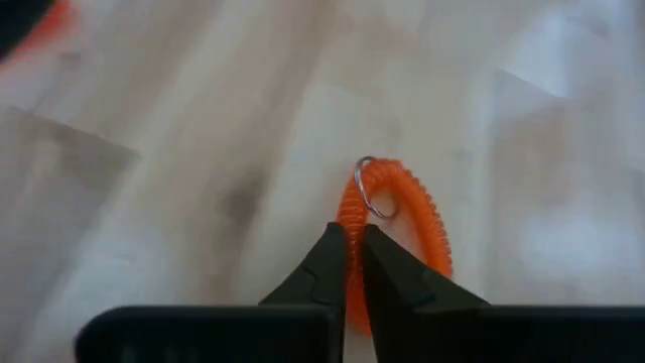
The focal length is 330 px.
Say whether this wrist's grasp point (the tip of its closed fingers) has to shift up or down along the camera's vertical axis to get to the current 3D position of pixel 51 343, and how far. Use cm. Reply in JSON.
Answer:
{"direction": "down", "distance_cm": 2.2}

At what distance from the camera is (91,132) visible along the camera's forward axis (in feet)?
0.340

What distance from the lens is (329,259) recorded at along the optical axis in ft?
0.258

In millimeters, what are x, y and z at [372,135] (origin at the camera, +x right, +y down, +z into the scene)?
(20, -20, 135)

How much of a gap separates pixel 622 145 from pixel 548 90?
52mm

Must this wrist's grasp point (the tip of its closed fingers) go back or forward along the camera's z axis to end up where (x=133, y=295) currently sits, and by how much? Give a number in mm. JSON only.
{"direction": "back", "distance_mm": 18}

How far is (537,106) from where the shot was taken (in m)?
0.173

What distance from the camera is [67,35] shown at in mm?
113

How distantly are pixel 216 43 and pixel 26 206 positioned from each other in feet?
0.274

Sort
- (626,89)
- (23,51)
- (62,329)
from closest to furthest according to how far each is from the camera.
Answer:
(62,329) < (23,51) < (626,89)

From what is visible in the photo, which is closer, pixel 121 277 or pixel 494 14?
pixel 121 277

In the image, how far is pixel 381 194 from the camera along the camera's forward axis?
0.126 metres

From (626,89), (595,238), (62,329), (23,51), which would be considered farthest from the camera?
(626,89)

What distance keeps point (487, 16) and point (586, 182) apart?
107mm

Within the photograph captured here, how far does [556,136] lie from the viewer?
169 mm

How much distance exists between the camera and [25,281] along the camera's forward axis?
3.37 inches

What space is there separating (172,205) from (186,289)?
2.7 centimetres

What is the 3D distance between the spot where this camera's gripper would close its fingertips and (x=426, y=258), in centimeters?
3.0

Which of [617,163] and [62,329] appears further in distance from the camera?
[617,163]

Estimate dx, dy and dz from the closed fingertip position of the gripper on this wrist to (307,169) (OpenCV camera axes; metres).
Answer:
(-0.016, -0.024, 0.011)

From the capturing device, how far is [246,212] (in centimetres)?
10.9

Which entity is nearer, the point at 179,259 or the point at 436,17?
the point at 179,259

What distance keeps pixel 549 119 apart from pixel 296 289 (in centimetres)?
17.4

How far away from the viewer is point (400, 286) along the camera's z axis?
66 mm

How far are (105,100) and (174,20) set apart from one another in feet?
0.143

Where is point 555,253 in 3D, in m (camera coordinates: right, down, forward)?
(0.100, 0.030, 0.140)

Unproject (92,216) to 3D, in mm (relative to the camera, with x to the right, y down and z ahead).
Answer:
(-69, 9, 95)
